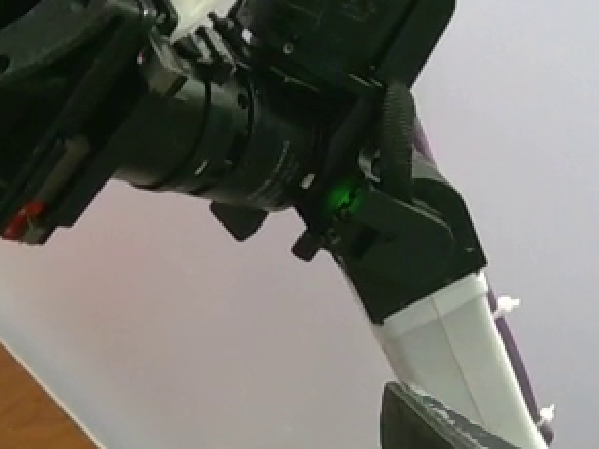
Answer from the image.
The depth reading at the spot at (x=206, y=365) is 96 centimetres.
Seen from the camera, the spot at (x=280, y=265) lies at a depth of 92 centimetres.
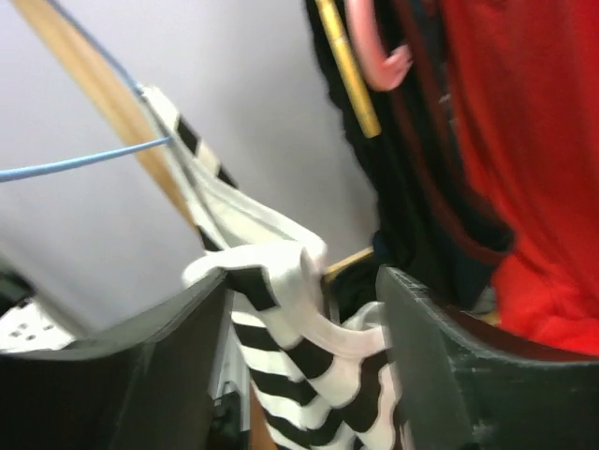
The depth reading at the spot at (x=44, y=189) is 58 centimetres.
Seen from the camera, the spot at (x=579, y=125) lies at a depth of 30 centimetres.
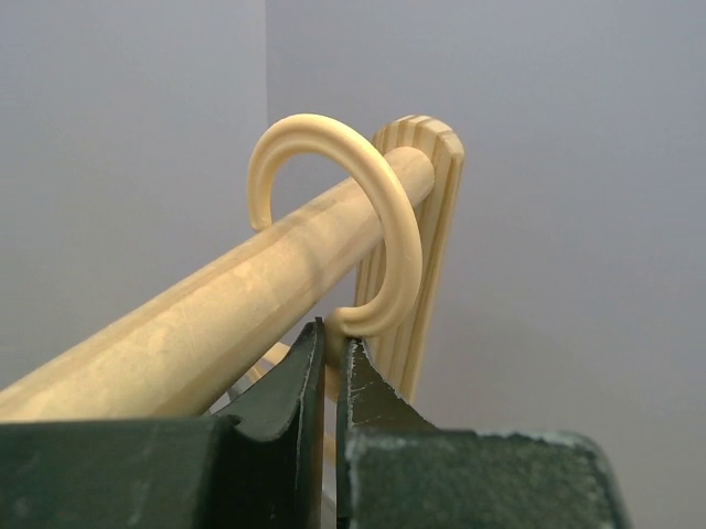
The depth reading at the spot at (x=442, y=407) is 47 centimetres.
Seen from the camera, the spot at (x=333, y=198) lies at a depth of 15 centimetres.
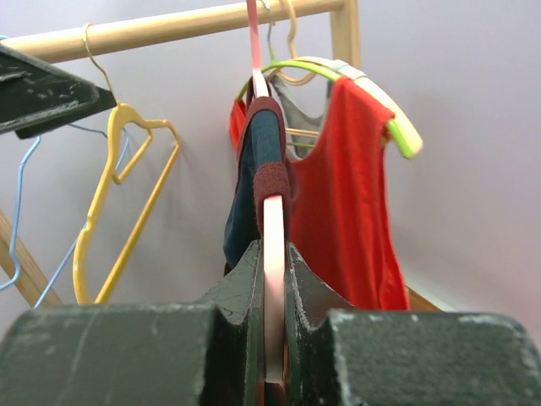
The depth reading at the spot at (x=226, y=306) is 8 centimetres.
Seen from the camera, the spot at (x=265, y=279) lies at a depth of 10 centimetres.
